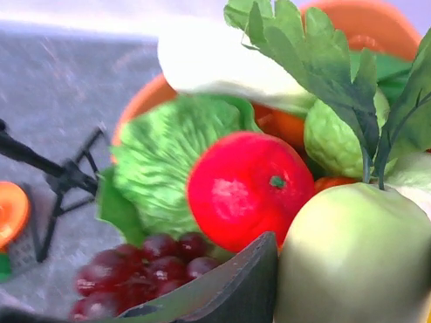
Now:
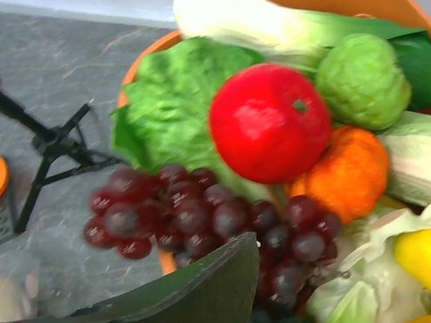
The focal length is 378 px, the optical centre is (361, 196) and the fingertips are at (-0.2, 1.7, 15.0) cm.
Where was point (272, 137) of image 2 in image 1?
[248, 219]
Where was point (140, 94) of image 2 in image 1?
[126, 159]
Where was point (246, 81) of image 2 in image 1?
[221, 158]
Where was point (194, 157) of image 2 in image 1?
[182, 219]
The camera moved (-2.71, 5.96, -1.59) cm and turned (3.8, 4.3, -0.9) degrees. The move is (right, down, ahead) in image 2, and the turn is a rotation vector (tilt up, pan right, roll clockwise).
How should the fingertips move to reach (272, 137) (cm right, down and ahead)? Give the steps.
In image 1: (248, 219)
Lens distortion: small
Without the rotation = (248, 219) rotated by (-3.8, -4.3, 0.9) degrees = (215, 243)
Shift in y = 243 - 137 = 106 px
Pixels from centre = 243 - 196 = 47 px
Depth = (focal length * move down - pixels from centre * move ahead) / shift = (378 * 5.96 - 47 * (-1.59)) / 106 = (2252.88 - (-74.73)) / 106 = 2327.61 / 106 = 22.0 cm
Right of the camera = (x - centre x) * depth / focal length = (272 - 361) * 22.0 / 378 = -5.2 cm
Down from the camera = (y - centre y) * depth / focal length = (137 - 196) * 22.0 / 378 = -3.4 cm
From the fingertips = (right, down, depth) - fingertips = (-5.2, -3.4, 22.0) - (-0.2, 1.7, 15.0) = (-5.0, -5.1, 7.0) cm
Is that point where the fingertips would close? no
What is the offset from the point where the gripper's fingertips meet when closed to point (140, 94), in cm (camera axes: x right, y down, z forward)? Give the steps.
In image 1: (126, 159)
Lens distortion: small
Without the rotation = (126, 159) rotated by (-3.8, -4.3, 0.9) degrees = (86, 179)
Shift in y = 179 - 94 = 85 px
Pixels from centre = 179 - 196 = -17 px
Depth = (focal length * move down - pixels from centre * move ahead) / shift = (378 * 5.96 - (-17) * (-1.59)) / 85 = (2252.88 - 27.03) / 85 = 2225.85 / 85 = 26.2 cm
Right of the camera: about -15.5 cm
Down from the camera: about -7.1 cm
From the fingertips = (right, down, depth) - fingertips = (-15.5, -7.1, 26.2) - (-0.2, 1.7, 15.0) = (-15.3, -8.8, 11.2) cm
Is that point where the fingertips would close? no
